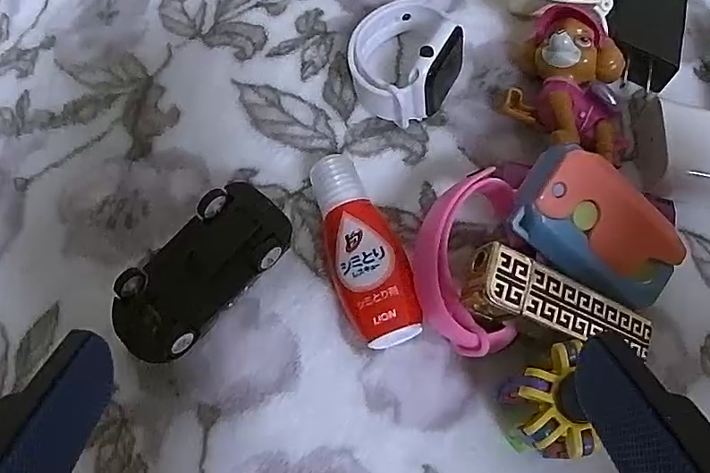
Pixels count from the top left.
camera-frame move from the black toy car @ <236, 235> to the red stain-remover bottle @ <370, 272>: 4.7cm right, 1.3cm down and 0.0cm back
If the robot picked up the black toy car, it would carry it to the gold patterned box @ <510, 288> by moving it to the right in the frame.
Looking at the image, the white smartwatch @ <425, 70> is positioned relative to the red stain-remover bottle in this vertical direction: up.
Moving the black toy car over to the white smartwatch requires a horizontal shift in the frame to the right.
